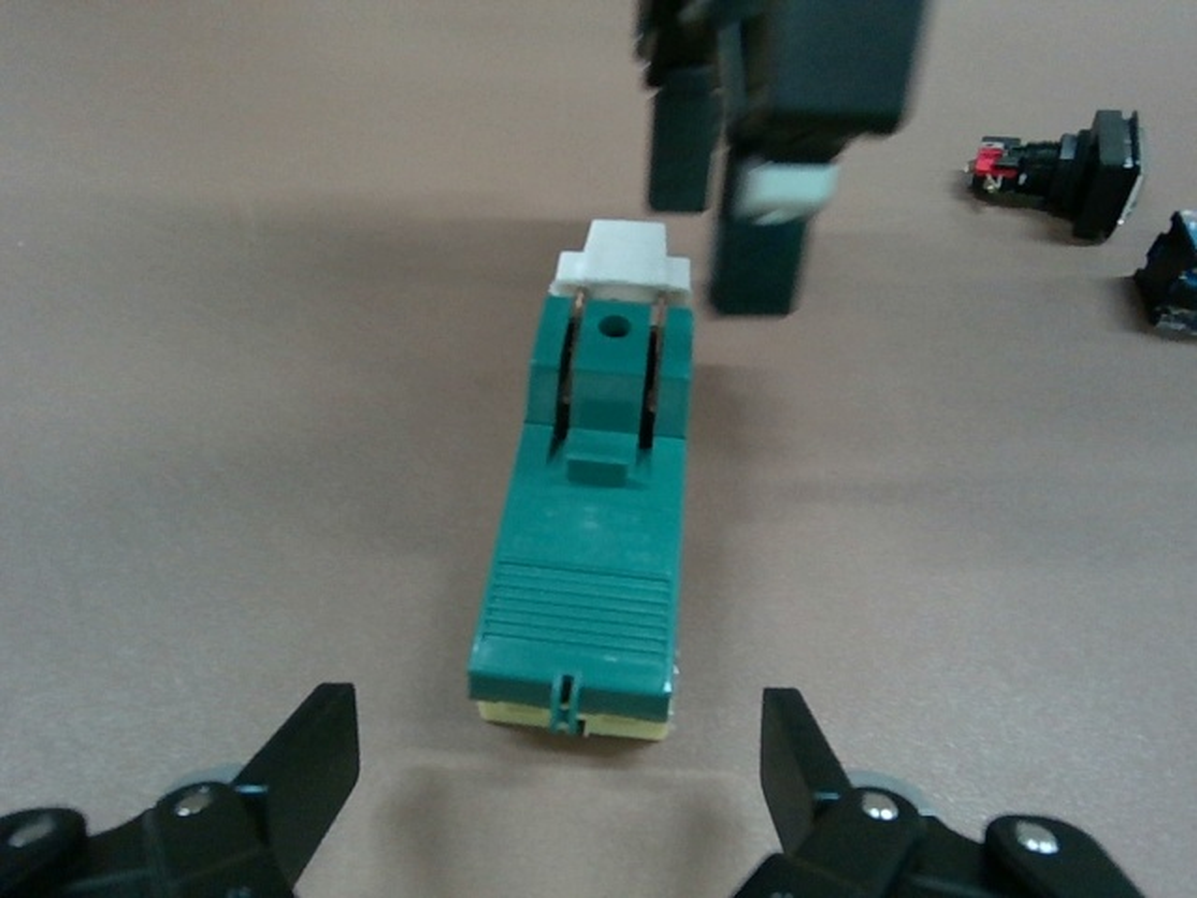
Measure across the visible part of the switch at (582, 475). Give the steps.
Physical size ≈ 4.2 cm
Endpoints: (512, 470), (684, 484)
Apparent size = √((684 − 512)² + (484 − 470)²) = 173 px
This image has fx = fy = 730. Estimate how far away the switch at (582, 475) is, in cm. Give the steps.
Distance from the camera = focal length × physical size / apparent size = 730 × 4.2 / 173 = 17.7 cm
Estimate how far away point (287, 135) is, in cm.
33.7
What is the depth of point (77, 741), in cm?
16.5
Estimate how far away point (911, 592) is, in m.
0.196
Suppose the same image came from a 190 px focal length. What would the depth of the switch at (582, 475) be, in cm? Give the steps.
Distance from the camera = focal length × physical size / apparent size = 190 × 4.2 / 173 = 4.6 cm
